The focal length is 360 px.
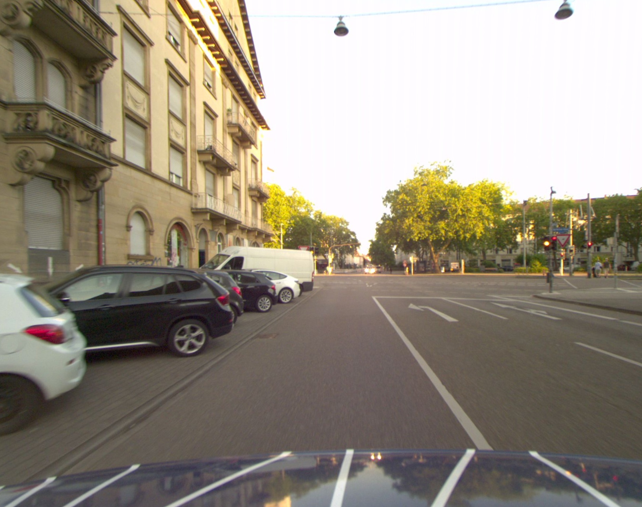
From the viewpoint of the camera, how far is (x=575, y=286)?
77.6 ft

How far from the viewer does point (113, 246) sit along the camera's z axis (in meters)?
14.1

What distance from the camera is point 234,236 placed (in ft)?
89.8

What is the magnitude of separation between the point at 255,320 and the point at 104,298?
5.87 meters

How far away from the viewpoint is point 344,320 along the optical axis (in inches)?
433

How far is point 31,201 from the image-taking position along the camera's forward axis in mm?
11128

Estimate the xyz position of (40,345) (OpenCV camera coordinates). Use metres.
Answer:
(-2.68, 0.90, 3.66)

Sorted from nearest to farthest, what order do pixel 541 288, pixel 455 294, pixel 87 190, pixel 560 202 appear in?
pixel 87 190, pixel 455 294, pixel 541 288, pixel 560 202

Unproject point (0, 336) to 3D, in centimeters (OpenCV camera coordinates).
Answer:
(-291, 77, 351)

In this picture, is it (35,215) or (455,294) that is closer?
(35,215)

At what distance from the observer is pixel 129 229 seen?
14948 mm

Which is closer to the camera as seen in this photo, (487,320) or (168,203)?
(487,320)

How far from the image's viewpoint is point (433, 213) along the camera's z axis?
66.7 meters

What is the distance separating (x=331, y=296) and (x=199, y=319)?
13579 millimetres

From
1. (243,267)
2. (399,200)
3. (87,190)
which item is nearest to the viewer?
(87,190)

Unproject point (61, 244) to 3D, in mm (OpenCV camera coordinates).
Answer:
(-8034, -250, 11976)

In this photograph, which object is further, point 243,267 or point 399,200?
point 399,200

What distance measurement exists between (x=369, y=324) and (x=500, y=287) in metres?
17.9

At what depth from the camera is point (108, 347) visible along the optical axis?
5.64m

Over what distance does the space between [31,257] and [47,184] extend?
239cm

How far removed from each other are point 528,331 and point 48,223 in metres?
13.8

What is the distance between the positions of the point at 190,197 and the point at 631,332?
19.9 meters

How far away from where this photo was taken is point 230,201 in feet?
87.1
